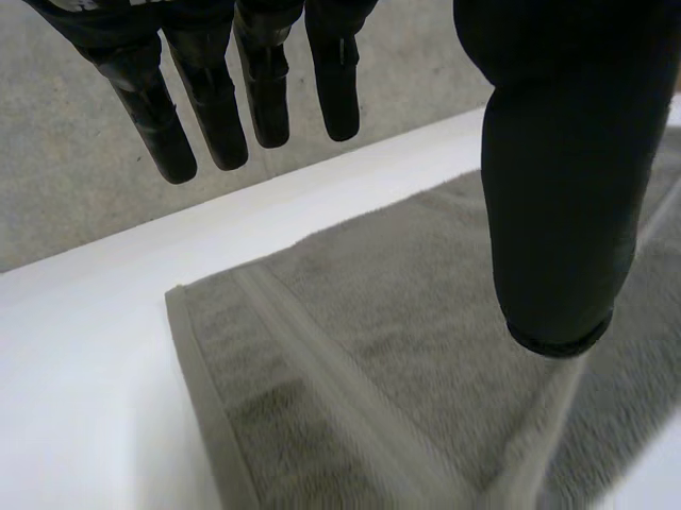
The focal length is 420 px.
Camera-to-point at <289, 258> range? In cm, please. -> About 44.3 cm
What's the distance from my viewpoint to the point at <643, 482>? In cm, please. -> About 18.4 cm
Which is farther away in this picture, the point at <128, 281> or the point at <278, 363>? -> The point at <128, 281>
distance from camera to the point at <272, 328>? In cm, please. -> About 33.7 cm
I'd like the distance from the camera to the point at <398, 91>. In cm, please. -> About 85.7 cm
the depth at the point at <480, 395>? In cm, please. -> About 24.0 cm
